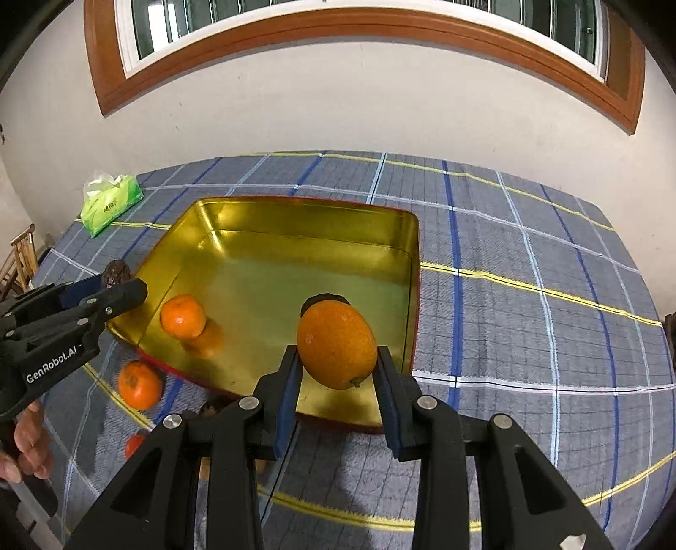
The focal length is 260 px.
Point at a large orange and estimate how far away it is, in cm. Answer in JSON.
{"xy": [337, 346], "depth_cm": 10.1}
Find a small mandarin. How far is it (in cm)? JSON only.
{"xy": [183, 316], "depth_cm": 17.9}
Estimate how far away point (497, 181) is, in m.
0.351
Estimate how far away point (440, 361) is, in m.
0.181
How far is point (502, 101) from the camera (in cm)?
34.6
